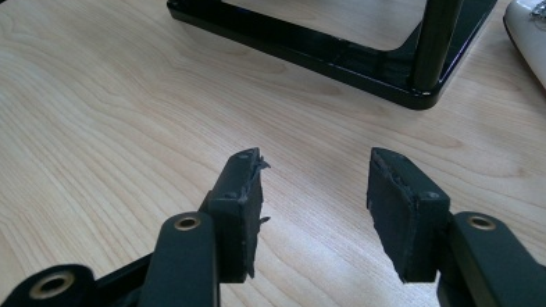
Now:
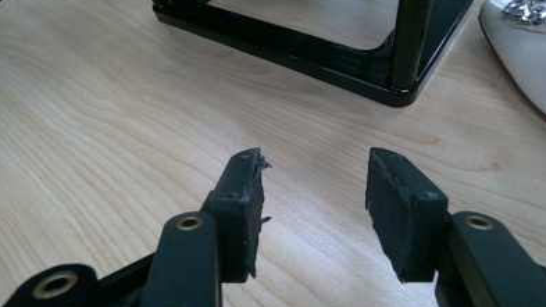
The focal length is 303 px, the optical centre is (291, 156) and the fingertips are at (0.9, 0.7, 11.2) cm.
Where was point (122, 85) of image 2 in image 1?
[136, 82]
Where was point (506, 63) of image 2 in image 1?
[533, 66]
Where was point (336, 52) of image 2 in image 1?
[354, 52]
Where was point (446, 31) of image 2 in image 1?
[469, 32]
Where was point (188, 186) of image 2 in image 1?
[203, 186]
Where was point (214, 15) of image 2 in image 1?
[229, 13]
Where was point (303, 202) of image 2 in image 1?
[321, 205]
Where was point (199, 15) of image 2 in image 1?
[213, 13]
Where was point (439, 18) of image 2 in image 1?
[462, 19]
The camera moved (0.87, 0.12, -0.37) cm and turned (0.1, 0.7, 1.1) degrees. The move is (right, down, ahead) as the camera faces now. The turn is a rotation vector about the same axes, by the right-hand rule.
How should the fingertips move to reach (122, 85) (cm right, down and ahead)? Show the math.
Same point in image 1: (136, 82)
Lens distortion: small
Without the rotation = (136, 82) rotated by (-0.1, -0.7, -1.1) degrees = (130, 85)
Disparity in x = 130 − 122 = 8 px, too small to triangulate
Depth ≈ 26.1 cm
Right of the camera = (x − centre x) × depth ÷ focal length = (122 − 291) × 26.1 ÷ 303 = -14.6 cm
Down from the camera = (y − centre y) × depth ÷ focal length = (85 − 156) × 26.1 ÷ 303 = -6.1 cm
From the fingertips = (right, down, depth) − fingertips = (-14.6, -6.1, 26.1) − (0.9, 0.7, 11.2) = (-15.5, -6.8, 14.9) cm
If I closed now, would that point be between the fingertips? no
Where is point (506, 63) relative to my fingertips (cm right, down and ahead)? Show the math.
Same point in image 1: (533, 66)
Lens distortion: small
Without the rotation = (533, 66) rotated by (-0.1, -0.7, -1.1) degrees = (525, 63)
Disparity in x = 525 − 506 = 19 px
Pixels from centre = 525 − 291 = 234 px
Depth = (focal length × move right − pixels from centre × move ahead) ÷ disparity = (303 × 0.87 − 234 × (-0.37)) ÷ 19 = (263.61 − (-86.58)) ÷ 19 = 350.19 ÷ 19 = 18.4 cm
Right of the camera ≈ 13.2 cm
Down from the camera ≈ -5.8 cm
From the fingertips = (right, down, depth) − fingertips = (13.2, -5.8, 18.4) − (0.9, 0.7, 11.2) = (12.3, -6.5, 7.2) cm
If I closed now, would that point be between the fingertips? no
